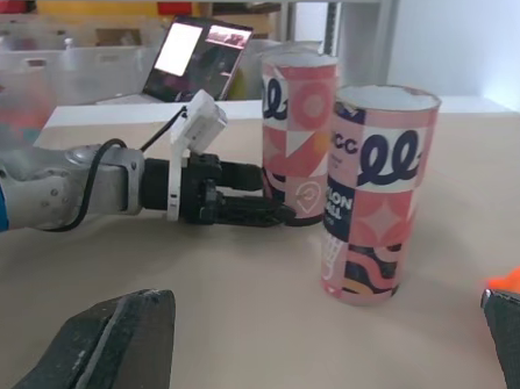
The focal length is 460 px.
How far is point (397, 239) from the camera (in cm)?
32.2
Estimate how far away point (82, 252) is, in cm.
40.1
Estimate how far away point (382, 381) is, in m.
0.289
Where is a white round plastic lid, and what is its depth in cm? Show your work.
Location: (408, 98)
Edge pixels: (337, 95), (439, 101)
Apparent size = sqrt((439 - 337)^2 + (101 - 95)^2) = 102 px
Actual size: about 6.7 cm
Distance = focal length * actual size / apparent size = 460 * 6.7 / 102 = 30.2 cm
